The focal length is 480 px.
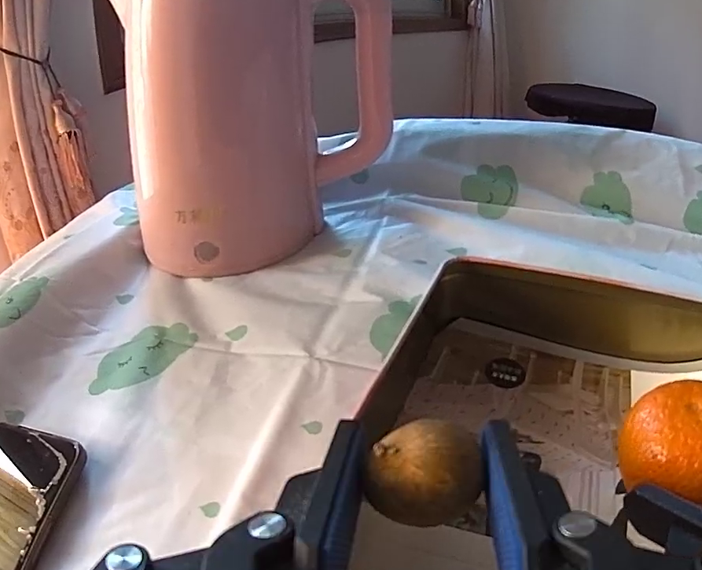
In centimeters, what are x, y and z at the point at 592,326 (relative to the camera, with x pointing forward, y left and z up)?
(20.9, -11.5, -1.9)

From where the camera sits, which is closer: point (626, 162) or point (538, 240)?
point (538, 240)

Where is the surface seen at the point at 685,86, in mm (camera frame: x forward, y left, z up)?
(1827, -1617, 1038)

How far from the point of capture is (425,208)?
0.35m

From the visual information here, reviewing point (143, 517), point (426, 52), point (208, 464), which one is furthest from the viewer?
point (426, 52)

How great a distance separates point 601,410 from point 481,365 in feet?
0.20

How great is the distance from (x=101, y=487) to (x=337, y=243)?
227 mm

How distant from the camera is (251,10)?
0.825 feet

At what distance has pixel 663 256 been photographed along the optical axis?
293mm

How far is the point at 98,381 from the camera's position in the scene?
23.5 centimetres

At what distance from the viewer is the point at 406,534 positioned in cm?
15.0

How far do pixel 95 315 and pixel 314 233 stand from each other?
0.556 feet

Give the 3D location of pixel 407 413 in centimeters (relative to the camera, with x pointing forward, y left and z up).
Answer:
(19.9, -2.3, -5.5)

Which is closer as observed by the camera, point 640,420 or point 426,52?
point 640,420

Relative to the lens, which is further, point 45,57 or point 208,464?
point 45,57

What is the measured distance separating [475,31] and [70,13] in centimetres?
185.6

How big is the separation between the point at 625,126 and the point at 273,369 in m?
2.00

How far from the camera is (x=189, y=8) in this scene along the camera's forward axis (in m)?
0.24

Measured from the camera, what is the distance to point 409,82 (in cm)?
179.9

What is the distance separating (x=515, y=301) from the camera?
0.726 ft

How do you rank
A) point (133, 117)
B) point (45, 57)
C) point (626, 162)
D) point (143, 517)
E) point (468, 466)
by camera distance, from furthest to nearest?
point (45, 57), point (626, 162), point (133, 117), point (143, 517), point (468, 466)

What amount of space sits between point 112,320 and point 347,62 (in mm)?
1416

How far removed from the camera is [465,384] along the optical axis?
209 mm
